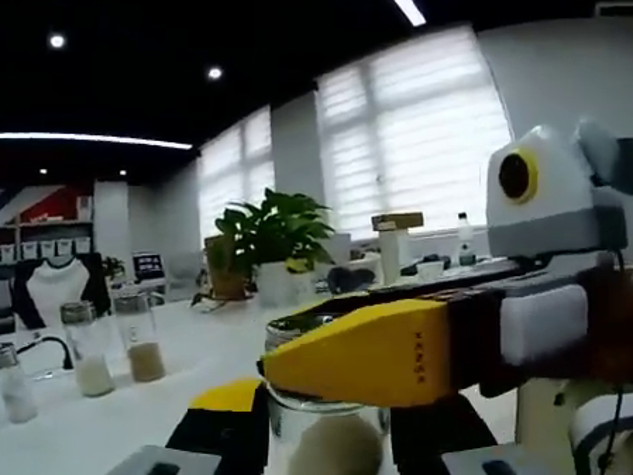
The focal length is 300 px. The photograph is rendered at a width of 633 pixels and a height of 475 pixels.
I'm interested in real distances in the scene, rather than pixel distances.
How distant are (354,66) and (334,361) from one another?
3.070 m

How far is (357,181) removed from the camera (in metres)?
2.648

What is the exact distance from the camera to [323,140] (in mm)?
2854

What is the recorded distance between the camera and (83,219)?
12.584ft

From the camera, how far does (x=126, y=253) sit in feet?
14.551

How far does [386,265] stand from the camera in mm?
1046

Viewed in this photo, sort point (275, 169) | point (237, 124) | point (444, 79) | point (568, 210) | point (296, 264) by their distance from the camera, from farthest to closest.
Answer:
point (237, 124) > point (275, 169) > point (444, 79) > point (296, 264) > point (568, 210)

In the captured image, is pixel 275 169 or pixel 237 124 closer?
pixel 275 169

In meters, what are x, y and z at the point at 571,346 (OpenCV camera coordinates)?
(0.075, 0.031, 0.058)

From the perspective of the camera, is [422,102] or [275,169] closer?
[422,102]

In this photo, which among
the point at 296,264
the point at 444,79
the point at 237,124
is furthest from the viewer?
the point at 237,124

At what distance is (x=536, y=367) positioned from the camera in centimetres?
5.9

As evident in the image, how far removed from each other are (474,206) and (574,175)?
2211 mm

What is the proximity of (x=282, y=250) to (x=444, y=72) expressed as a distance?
216.8 cm

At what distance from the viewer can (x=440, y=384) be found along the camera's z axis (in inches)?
2.40

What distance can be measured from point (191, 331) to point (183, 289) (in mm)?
1947

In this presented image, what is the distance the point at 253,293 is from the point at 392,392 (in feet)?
3.634

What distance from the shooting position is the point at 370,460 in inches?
3.22

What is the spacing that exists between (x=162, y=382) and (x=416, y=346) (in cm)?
40.5

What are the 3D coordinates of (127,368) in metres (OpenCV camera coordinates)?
(-0.317, 0.211, 0.381)

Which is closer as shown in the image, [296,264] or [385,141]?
[296,264]

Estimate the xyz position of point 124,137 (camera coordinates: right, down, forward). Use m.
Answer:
(-2.465, -1.303, 3.062)

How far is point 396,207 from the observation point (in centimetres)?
242.5
